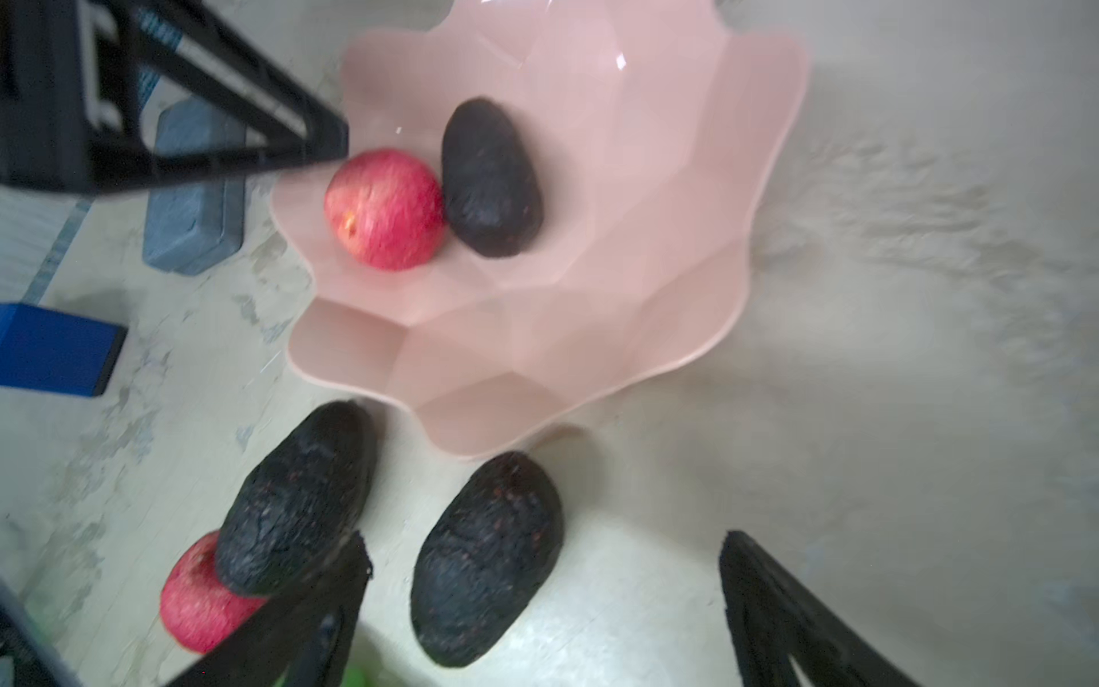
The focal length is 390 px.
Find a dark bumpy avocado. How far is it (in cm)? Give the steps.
Pixel: (490, 549)
Opposite edges: (436, 524), (531, 598)
Size in pixels = √((531 − 436)² + (598 − 524)²) = 120 px
Real size ≈ 4.6 cm
Depth = focal length × real size ÷ size in pixels = 390 × 4.6 ÷ 120 = 14.9 cm
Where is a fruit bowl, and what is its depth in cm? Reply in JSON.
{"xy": [650, 106], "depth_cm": 20.0}
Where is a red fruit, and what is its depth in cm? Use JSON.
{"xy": [383, 196], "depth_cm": 19.0}
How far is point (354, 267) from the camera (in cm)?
21.7
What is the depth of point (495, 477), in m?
0.161
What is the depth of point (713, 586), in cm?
16.1
